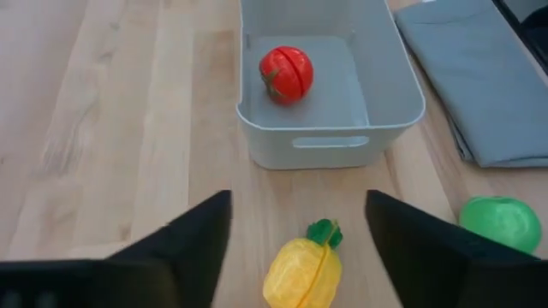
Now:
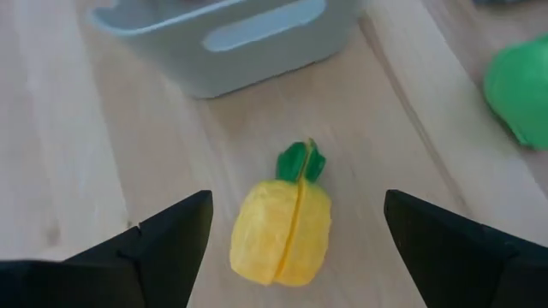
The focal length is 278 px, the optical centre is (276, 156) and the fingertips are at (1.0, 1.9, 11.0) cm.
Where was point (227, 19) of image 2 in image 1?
[313, 134]
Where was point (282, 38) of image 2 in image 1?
[337, 150]
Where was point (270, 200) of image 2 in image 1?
[304, 251]
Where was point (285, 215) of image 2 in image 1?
[313, 265]
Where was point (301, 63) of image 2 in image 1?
[340, 166]
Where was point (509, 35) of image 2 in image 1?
[482, 188]
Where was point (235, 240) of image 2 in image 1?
[273, 272]
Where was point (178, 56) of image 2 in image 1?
[273, 143]
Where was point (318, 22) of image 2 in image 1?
[361, 147]
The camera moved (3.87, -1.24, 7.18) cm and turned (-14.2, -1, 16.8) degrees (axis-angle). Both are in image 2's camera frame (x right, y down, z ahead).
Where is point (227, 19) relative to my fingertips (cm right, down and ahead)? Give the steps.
In image 1: (313, 134)
Lens distortion: small
Without the rotation = (313, 134) rotated by (14.2, 1, -16.8) degrees = (301, 51)
Disparity in x = 301 − 227 = 74 px
Pixels from centre = 301 − 276 = 25 px
Depth = (focal length × move right − pixels from centre × move ahead) / disparity = (278 × 3.87 − 25 × 7.18) / 74 = (1075.86 − 179.5) / 74 = 896.36 / 74 = 12.1 cm
Right of the camera = (x − centre x) × depth / focal length = (227 − 276) × 12.1 / 278 = -2.1 cm
Down from the camera = (y − centre y) × depth / focal length = (19 − 156) × 12.1 / 278 = -6.0 cm
From the fingertips = (right, down, depth) − fingertips = (-2.1, -6.0, 12.1) − (1.0, 1.9, 11.0) = (-3.1, -7.9, 1.1) cm
Between the fingers? no
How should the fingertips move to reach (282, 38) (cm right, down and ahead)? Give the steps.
In image 1: (337, 150)
Lens distortion: small
Without the rotation = (337, 150) rotated by (14.2, 1, -16.8) degrees = (330, 61)
Disparity in x = 330 − 282 = 48 px
Pixels from centre = 330 − 276 = 54 px
Depth = (focal length × move right − pixels from centre × move ahead) / disparity = (278 × 3.87 − 54 × 7.18) / 48 = (1075.86 − 387.72) / 48 = 688.14 / 48 = 14.3 cm
Right of the camera = (x − centre x) × depth / focal length = (282 − 276) × 14.3 / 278 = 0.3 cm
Down from the camera = (y − centre y) × depth / focal length = (38 − 156) × 14.3 / 278 = -6.1 cm
From the fingertips = (right, down, depth) − fingertips = (0.3, -6.1, 14.3) − (1.0, 1.9, 11.0) = (-0.7, -8.0, 3.3) cm
Between the fingers? no
